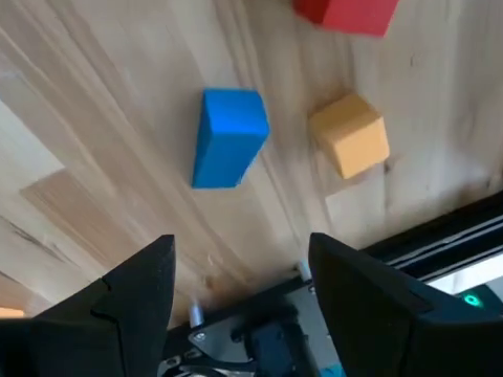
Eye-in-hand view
<question>Is 1.9 inches of forward travel enough to carry the fingertips beyond the point where they line up with the orange cube at <349, 136>?
Options: No | Yes</question>
<answer>No</answer>
<question>gripper needs to line up with the orange cube at <349, 136> — move left or right?
Options: left | right</question>
<answer>right</answer>
<question>For a robot that picked up the blue bar, which way would it carry it to reach the orange cube at <349, 136>, left or right in the frame?
Options: left | right</question>
<answer>right</answer>
